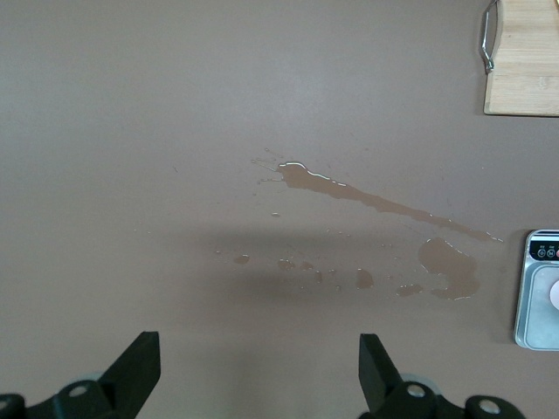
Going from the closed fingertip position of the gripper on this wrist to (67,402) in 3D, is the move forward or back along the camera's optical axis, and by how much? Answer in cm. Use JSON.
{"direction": "back", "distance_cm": 6.6}

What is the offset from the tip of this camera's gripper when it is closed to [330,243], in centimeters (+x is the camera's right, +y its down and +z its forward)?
(9.1, -1.1, 39.9)

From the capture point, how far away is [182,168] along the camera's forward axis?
0.55 m

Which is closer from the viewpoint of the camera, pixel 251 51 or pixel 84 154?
pixel 251 51

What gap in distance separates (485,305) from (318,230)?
0.31 m

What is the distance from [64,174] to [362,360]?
0.58 meters

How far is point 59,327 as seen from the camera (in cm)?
60.3

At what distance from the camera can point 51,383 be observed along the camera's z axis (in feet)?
2.04

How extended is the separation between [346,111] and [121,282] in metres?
0.47

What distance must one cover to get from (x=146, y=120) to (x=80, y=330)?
39.3 centimetres

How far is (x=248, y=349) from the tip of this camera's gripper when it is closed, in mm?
474

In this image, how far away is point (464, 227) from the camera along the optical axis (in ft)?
1.81

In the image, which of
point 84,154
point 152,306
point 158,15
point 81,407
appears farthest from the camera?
point 152,306

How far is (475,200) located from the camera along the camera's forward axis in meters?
0.54

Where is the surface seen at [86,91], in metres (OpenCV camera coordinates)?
(-0.311, -0.194, 0.533)

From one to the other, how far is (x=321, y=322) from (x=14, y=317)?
550 mm

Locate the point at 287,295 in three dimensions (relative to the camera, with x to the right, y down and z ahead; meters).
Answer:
(0.010, 0.141, 0.581)

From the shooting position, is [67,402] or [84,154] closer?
[67,402]

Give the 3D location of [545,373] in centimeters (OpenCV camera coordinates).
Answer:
(46.1, 28.0, 58.9)

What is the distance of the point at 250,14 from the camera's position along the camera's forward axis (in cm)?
50.7

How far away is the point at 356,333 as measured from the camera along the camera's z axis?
58.9cm

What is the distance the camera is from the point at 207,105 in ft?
1.74

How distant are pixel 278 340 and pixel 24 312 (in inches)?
18.00

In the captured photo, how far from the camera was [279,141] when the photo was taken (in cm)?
53.8

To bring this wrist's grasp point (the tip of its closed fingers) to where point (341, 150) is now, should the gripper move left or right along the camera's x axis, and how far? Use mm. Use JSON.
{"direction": "right", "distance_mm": 105}

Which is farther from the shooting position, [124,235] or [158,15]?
[124,235]

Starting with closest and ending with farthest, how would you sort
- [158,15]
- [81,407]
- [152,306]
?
[81,407], [158,15], [152,306]
